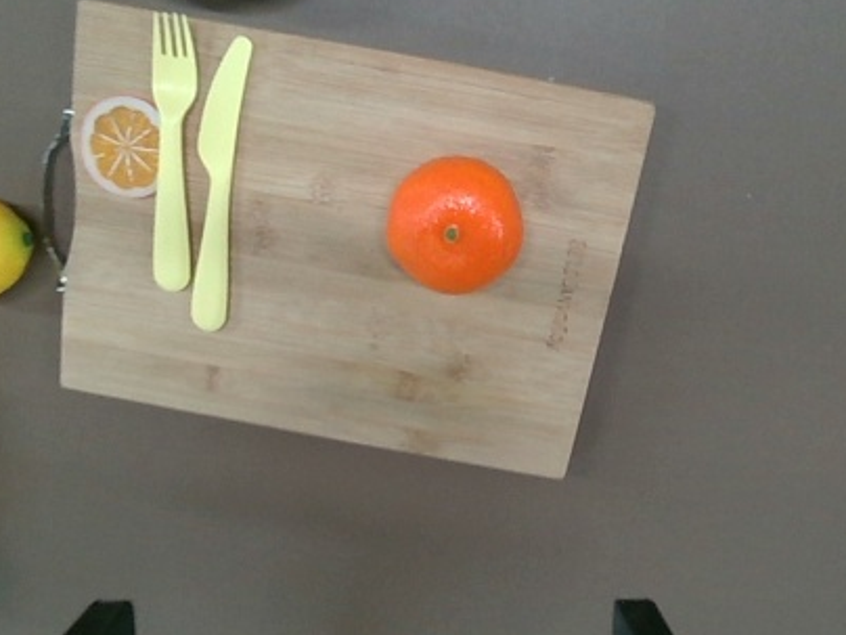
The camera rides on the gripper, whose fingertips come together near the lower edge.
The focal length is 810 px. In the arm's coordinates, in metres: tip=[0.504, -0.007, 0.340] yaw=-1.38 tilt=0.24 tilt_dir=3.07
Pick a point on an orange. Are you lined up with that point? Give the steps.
Orange: at (455, 225)
Going straight down, the gripper lands at: (439, 262)
Gap right in the picture: about 0.008 m
Gap up in the picture: about 0.021 m
Picture right, in the arm's axes = (cos(yaw), sin(yaw)) = (cos(-1.38), sin(-1.38)) = (0.190, -0.982)
Picture up, in the arm's axes = (-sin(yaw), cos(yaw)) = (0.982, 0.190)
Move = gap right * picture right + gap up * picture up = 0.008 * (0.190, -0.982) + 0.021 * (0.982, 0.190) = (0.022, -0.004) m
New position = tip + move = (0.504, -0.007) + (0.022, -0.004) = (0.526, -0.011) m
Distance to move = sqrt(0.022^2 + (-0.004)^2) = 0.022 m
Lined up (within 0.02 m)? 0.022 >= 0.02, so no
